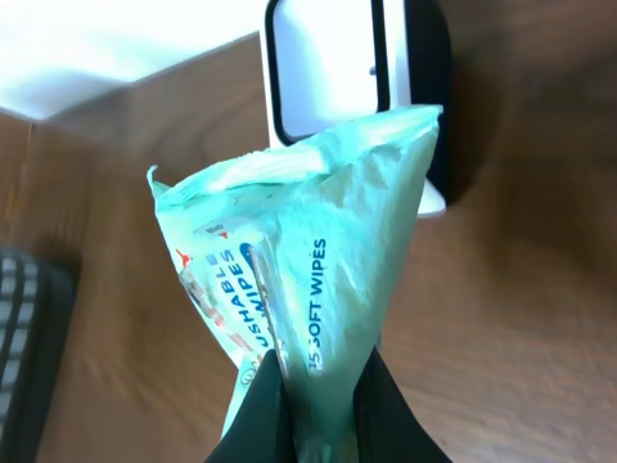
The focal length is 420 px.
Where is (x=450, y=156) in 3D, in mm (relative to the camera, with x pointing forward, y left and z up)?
(232, -79, 42)

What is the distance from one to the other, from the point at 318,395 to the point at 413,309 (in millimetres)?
163

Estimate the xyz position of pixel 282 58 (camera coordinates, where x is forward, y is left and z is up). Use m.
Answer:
(0.218, 0.014, 0.091)

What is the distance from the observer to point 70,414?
47.9cm

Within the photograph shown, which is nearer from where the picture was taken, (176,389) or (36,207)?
(176,389)

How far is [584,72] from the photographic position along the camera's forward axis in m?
0.20

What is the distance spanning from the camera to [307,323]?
78 millimetres

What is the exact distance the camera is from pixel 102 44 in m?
0.45

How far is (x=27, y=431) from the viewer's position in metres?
0.50

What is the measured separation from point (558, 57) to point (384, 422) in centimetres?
21.5

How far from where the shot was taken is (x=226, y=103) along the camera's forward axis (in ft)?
1.27

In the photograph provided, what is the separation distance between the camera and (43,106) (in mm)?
711

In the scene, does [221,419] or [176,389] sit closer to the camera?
[221,419]

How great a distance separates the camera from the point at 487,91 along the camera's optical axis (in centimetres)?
22.5

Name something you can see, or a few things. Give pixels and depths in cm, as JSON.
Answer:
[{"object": "scanner", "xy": [334, 64], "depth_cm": 19.7}, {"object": "wipes pack", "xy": [289, 283], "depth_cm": 8.0}]

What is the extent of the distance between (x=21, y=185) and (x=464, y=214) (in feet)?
2.82

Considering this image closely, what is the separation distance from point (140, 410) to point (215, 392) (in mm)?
111

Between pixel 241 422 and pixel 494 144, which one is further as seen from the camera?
pixel 494 144
